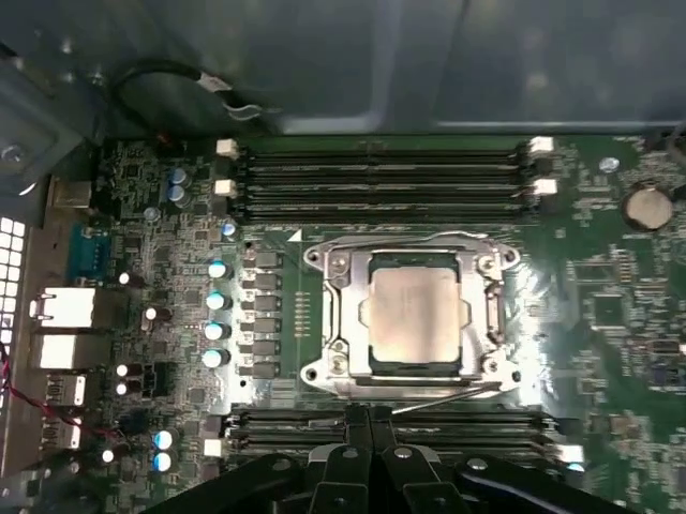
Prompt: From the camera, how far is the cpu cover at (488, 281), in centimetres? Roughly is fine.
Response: ~20 cm

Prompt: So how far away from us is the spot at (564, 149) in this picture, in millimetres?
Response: ~212 mm

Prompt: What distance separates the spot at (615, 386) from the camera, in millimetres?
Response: ~192 mm

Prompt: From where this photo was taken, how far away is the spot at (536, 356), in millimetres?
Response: ~195 mm

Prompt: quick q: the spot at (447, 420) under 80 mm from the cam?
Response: no

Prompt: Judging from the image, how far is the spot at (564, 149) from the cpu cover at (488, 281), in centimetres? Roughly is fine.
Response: ~8 cm

